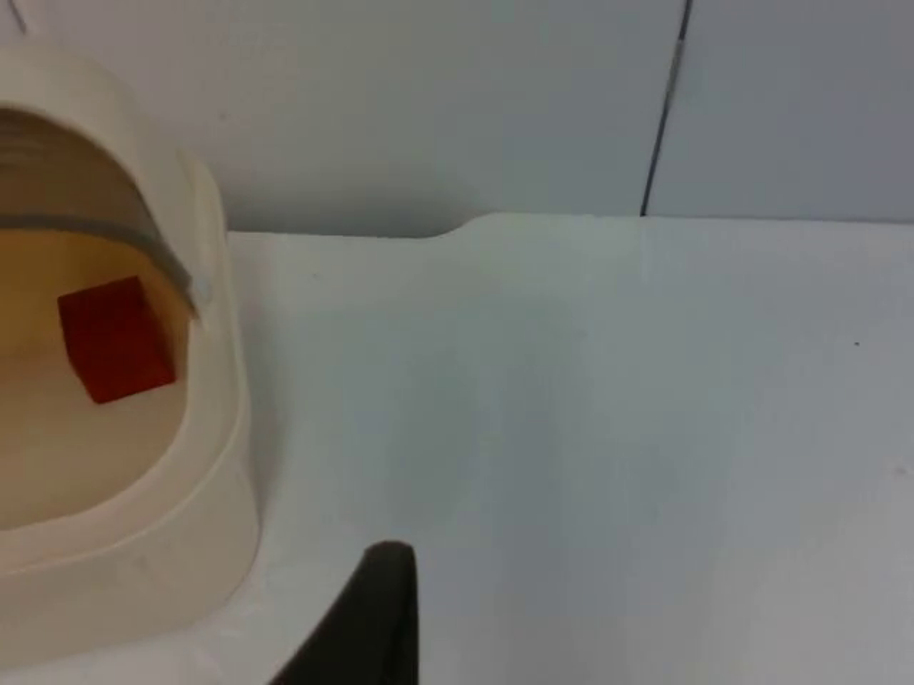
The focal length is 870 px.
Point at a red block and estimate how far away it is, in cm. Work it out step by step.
Location: (119, 356)
Opposite edges: (98, 287), (131, 394)
Apparent size = sqrt((131 - 98)^2 + (394 - 287)^2) = 112 px
Real size ≈ 6.6 cm
Depth = focal length * real size / apparent size = 870 * 6.6 / 112 = 51.3 cm
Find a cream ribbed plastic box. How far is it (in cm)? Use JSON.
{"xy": [129, 507], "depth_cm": 34.2}
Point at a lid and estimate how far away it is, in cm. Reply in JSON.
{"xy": [87, 164], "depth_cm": 33.1}
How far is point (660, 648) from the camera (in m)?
0.442
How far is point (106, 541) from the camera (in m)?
0.335
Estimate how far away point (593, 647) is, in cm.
44.2
